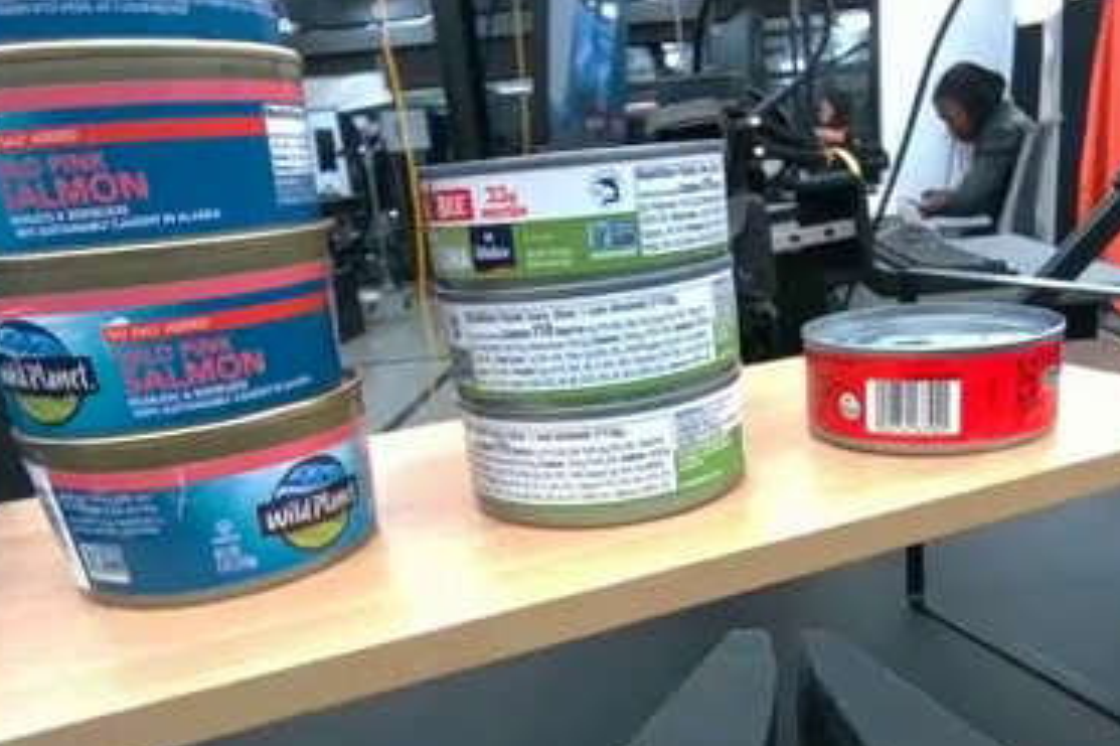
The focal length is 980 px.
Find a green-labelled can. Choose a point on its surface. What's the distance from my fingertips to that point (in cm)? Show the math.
Where the fingertips would meet: at (777, 693), depth ≈ 11.0 cm
Green-labelled can: at (608, 463), depth ≈ 26.6 cm
Ahead = object depth − fingertip depth = 26.6 − 11.0 = 15.6 cm
Right of the fingertips ≈ -3.1 cm
Down from the fingertips ≈ -3.5 cm
Distance = √(ahead² + right² + down²) = √(15.6² + (-3.1)² + (-3.5)²) = 16.3 cm
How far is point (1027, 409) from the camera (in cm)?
30.7
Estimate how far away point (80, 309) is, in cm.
21.5
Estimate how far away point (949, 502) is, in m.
0.277
